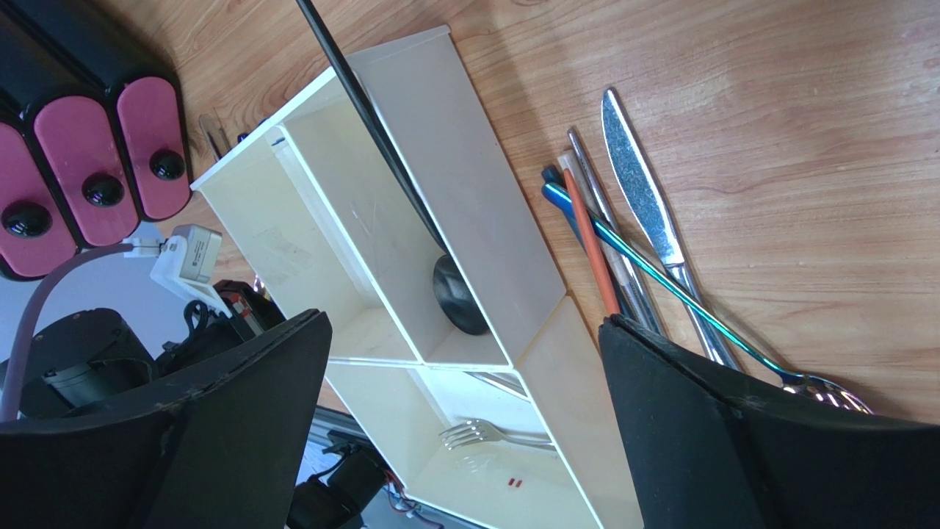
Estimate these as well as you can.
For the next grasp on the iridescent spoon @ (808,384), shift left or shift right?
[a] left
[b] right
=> b
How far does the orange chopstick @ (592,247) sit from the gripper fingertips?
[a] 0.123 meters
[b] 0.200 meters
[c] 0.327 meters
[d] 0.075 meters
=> a
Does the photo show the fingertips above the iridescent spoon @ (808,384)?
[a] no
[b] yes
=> b
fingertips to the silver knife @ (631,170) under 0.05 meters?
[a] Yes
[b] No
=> b
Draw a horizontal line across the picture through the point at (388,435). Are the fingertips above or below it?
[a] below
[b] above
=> b
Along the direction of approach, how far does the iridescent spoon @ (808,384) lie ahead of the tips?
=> 0.017 meters
